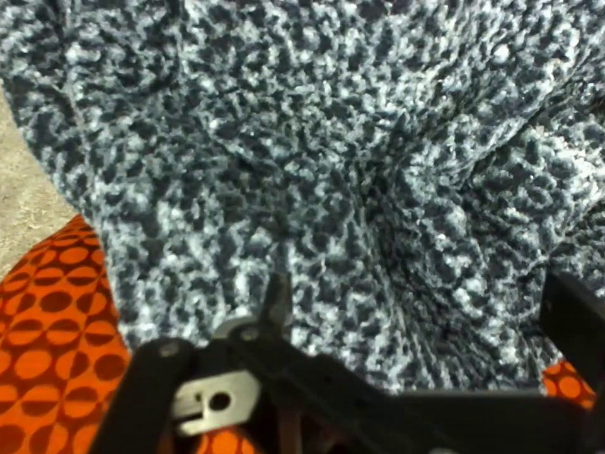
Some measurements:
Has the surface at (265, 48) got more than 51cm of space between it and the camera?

no

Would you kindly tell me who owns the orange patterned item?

The photo can't tell me

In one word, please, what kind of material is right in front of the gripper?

Fabric

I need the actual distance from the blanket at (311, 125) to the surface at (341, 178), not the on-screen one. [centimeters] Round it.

5

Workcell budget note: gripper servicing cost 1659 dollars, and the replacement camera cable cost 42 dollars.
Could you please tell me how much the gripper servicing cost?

The gripper servicing cost 1659 dollars.

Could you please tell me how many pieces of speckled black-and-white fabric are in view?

Just one

